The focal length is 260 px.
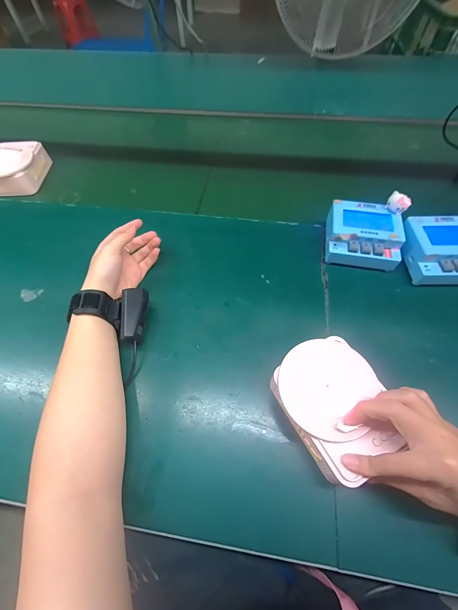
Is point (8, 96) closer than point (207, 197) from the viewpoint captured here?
No

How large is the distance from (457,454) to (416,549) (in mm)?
122

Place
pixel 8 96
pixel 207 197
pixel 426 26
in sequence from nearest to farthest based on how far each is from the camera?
pixel 207 197
pixel 426 26
pixel 8 96

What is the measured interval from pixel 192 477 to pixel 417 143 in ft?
2.455

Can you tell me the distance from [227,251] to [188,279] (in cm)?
8.5

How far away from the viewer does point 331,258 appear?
0.402 meters

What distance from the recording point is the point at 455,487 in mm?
198

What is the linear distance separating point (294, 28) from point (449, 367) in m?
1.101

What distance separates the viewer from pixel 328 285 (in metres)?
0.393

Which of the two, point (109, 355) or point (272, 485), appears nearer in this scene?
point (272, 485)

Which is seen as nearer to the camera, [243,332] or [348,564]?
[348,564]

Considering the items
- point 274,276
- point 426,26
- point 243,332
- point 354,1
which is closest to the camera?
point 243,332

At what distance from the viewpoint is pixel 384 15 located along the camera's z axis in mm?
748

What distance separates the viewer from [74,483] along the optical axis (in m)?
0.217

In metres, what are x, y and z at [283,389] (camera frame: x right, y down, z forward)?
(0.057, 0.087, 0.271)

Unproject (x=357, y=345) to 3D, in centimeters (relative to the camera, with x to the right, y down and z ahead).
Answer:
(36.7, 11.4, 74.9)

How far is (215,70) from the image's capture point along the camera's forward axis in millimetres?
897

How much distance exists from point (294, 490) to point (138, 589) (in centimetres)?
22.9

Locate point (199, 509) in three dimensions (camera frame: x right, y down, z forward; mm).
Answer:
(-30, 205, 262)

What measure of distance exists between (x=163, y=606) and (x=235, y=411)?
0.239 metres

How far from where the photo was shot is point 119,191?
533 mm

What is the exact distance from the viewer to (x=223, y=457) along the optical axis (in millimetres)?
285

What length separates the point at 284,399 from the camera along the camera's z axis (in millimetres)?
266
